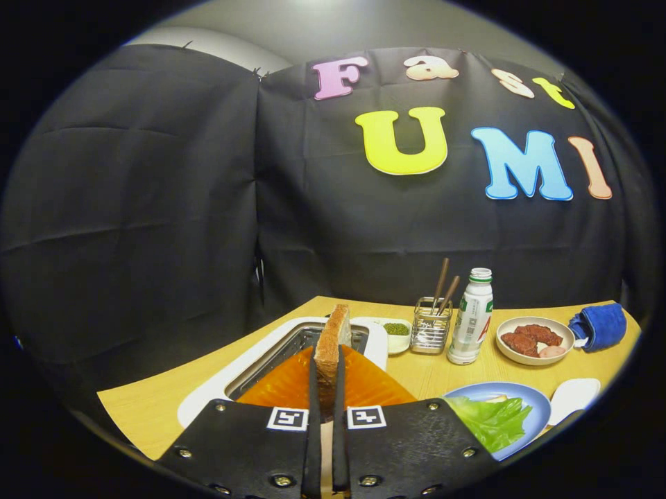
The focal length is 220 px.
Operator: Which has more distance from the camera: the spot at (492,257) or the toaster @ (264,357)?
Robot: It would be the spot at (492,257).
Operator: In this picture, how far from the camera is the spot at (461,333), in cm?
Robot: About 31.2 cm.
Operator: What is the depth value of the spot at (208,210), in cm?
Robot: Somewhere near 68.8 cm.
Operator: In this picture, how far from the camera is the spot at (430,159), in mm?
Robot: 623 mm or so.
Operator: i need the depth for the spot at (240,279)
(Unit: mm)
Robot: I'd estimate 824 mm.
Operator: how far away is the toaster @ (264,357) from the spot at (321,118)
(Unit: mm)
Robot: Close to 929 mm.
